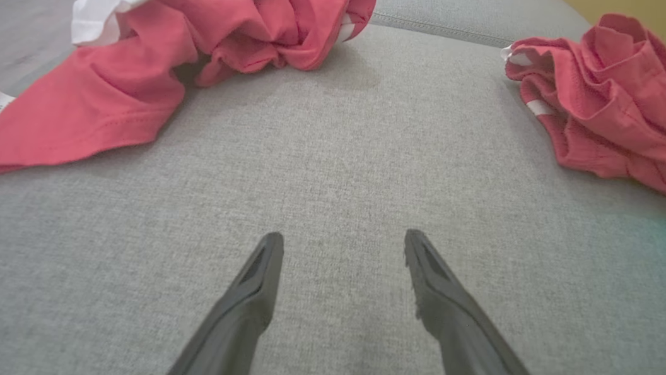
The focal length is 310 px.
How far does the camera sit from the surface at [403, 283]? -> around 137 mm
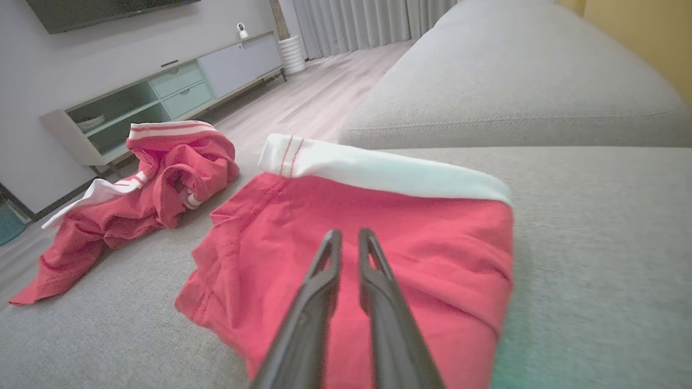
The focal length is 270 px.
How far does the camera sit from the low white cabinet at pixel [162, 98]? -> around 1850 mm
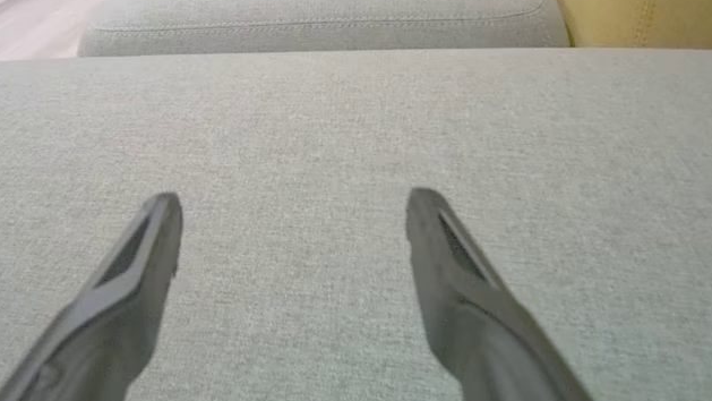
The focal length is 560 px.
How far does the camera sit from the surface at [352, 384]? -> around 182 mm
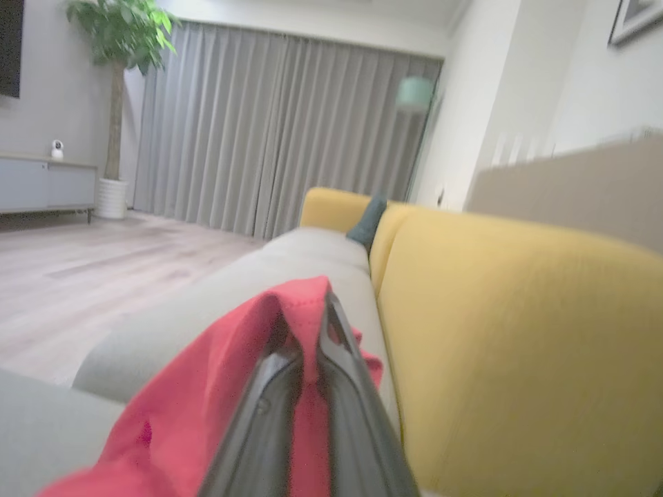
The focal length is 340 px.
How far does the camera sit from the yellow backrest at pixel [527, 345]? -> around 410 mm
